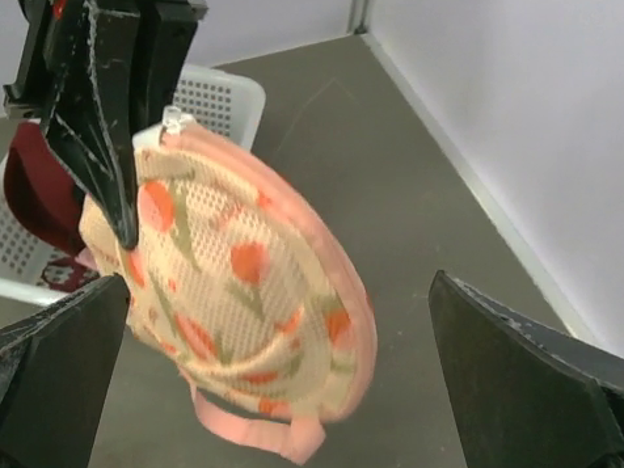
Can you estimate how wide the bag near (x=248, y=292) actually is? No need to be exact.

I'd estimate 17 cm.

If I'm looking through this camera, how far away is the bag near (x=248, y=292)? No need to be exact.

24 cm or so.

